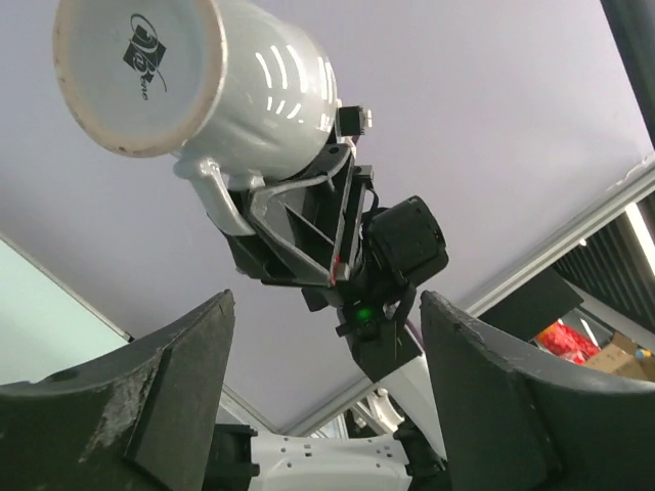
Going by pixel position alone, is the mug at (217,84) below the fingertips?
No.
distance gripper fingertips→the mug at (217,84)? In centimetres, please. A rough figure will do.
8 cm.
